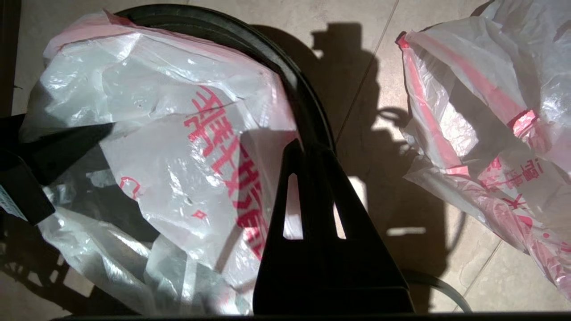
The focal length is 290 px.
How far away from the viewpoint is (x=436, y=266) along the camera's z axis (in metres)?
0.481

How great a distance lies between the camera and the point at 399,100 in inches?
17.07

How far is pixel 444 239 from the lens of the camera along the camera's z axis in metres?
0.468

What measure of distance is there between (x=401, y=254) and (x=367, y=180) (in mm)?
145

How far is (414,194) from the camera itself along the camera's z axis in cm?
46.0

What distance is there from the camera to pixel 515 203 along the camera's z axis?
0.338m

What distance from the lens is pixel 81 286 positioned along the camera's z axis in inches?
24.93

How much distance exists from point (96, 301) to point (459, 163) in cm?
76.4

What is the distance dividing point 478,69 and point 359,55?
0.181 metres

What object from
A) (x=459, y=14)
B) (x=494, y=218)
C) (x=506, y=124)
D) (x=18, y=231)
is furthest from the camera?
(x=18, y=231)

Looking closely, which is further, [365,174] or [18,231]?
[18,231]

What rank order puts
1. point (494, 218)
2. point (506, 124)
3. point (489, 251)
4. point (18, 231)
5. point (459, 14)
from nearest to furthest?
point (506, 124) → point (494, 218) → point (459, 14) → point (489, 251) → point (18, 231)

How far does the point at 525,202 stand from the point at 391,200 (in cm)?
17.7

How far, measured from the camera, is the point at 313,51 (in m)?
0.440

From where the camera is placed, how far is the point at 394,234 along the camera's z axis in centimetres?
48.2

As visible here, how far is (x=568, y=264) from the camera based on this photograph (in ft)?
0.829

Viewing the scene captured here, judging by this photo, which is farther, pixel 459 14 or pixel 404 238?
pixel 404 238

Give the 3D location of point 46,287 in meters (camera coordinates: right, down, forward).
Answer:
(-0.550, 0.290, 0.653)

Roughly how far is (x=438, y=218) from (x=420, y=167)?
0.125m

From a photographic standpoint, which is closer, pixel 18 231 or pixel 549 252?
pixel 549 252

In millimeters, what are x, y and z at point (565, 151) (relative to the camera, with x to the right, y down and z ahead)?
(210, -7, 211)

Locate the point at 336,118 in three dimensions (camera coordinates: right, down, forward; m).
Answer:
(0.080, -0.068, 0.456)

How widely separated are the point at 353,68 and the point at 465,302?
1.443 ft
